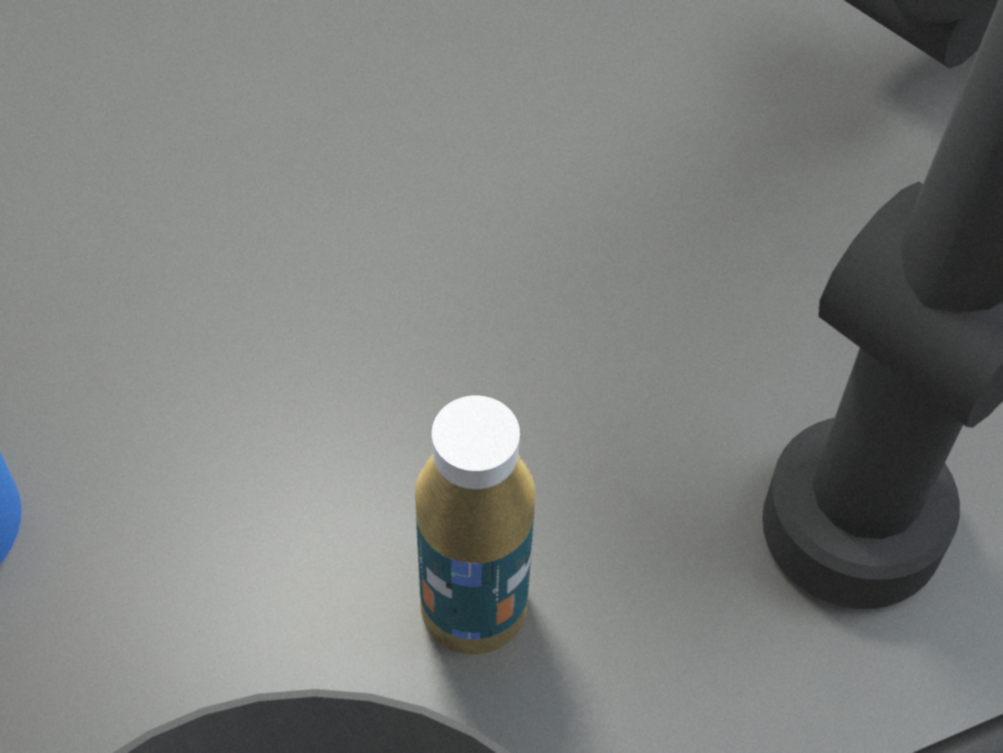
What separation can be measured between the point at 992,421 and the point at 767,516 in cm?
12.5

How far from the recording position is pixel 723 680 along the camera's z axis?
0.660 m

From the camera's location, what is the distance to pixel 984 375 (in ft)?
1.732

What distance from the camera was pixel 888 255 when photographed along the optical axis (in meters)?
0.542

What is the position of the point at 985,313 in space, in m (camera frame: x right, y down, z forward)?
(0.157, -0.020, 0.528)

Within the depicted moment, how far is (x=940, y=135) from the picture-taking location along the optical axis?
825 mm

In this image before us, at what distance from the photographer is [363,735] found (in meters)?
0.612

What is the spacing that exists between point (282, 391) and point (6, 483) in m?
0.127

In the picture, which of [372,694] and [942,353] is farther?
[372,694]

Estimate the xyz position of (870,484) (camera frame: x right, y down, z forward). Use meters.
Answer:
(0.142, 0.042, 0.625)

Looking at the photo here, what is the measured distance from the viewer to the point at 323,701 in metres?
0.606

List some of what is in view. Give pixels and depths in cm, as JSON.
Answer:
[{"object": "bottle", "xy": [475, 528], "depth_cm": 57.9}]

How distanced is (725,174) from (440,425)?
11.86 inches

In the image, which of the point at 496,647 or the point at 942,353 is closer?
the point at 942,353

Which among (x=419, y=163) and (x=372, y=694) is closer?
(x=372, y=694)

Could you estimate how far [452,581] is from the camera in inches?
24.10

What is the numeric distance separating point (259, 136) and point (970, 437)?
14.66 inches

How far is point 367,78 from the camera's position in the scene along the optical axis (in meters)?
0.839
